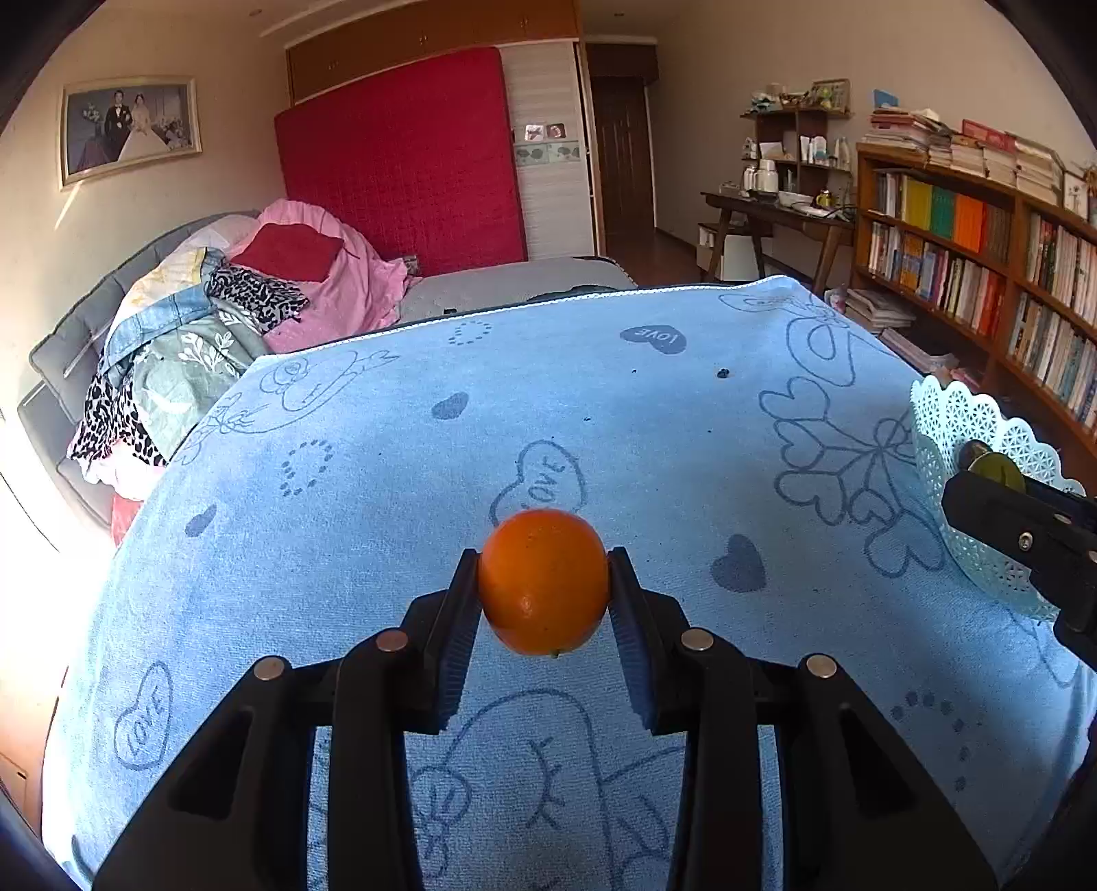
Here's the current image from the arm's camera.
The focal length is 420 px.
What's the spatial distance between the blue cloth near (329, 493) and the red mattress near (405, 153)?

Roughly 119.8 inches in a straight line.

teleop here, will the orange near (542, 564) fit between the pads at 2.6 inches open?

yes

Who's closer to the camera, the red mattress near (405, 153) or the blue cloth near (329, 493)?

The nearer one is the blue cloth.

